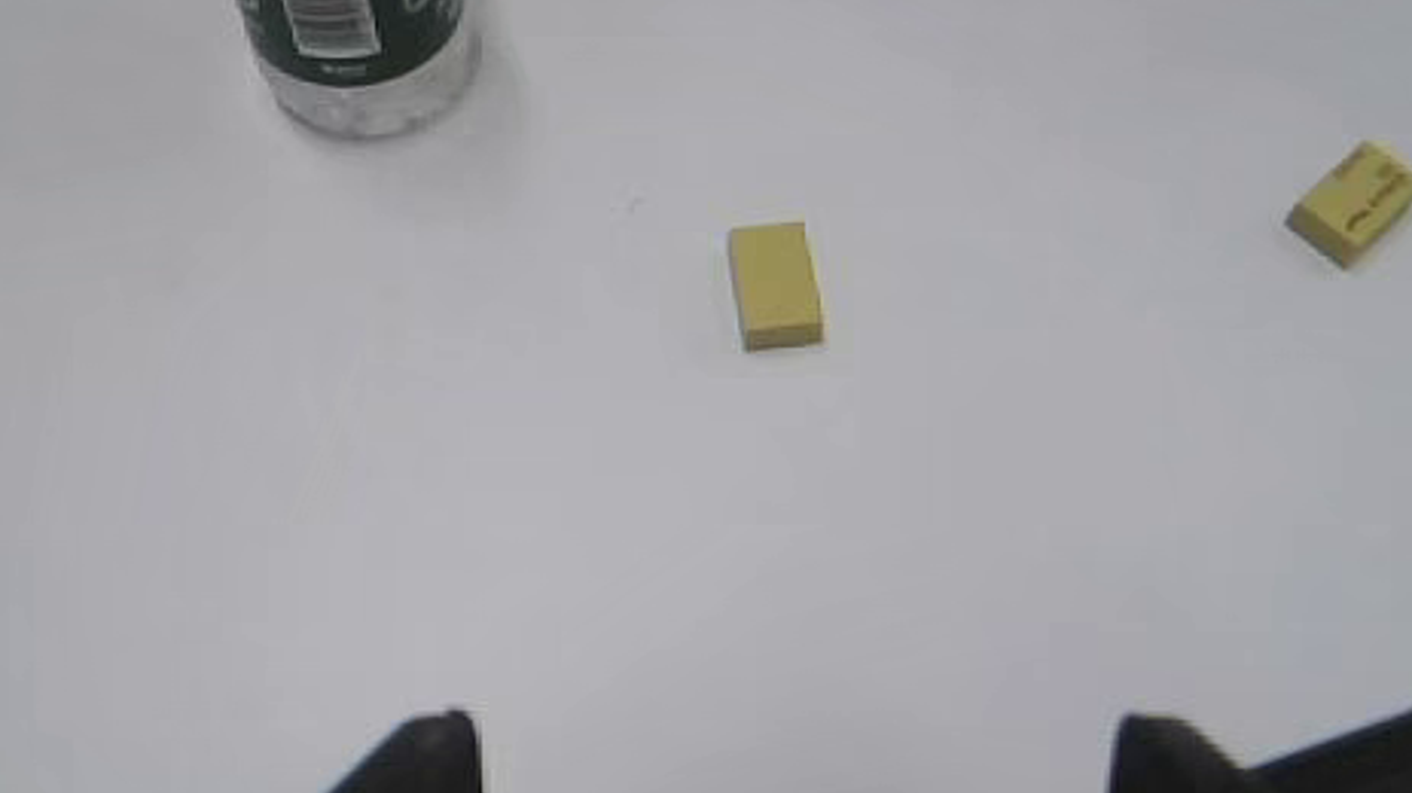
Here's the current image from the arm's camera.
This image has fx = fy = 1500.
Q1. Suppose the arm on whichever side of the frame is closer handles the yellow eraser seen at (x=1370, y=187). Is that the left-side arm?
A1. no

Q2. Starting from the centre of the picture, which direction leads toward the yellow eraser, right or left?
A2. right

